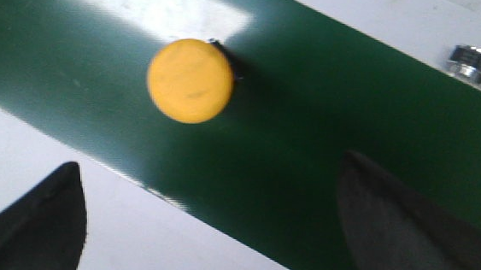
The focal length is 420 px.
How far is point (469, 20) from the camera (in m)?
0.304
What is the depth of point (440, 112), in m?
0.243
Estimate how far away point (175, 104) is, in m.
0.151
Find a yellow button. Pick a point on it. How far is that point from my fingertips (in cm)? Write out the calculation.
Where the fingertips would meet: pixel (218, 191), depth ≈ 11.7 cm
Yellow button: pixel (190, 74), depth ≈ 15.0 cm
Ahead = object depth - fingertip depth = 15.0 - 11.7 = 3.3 cm
Right of the fingertips ≈ -0.9 cm
Down from the fingertips ≈ -3.2 cm
Straight-line distance = √(ahead² + right² + down²) = √(3.3² + (-0.9)² + (-3.2)²) = 4.7 cm
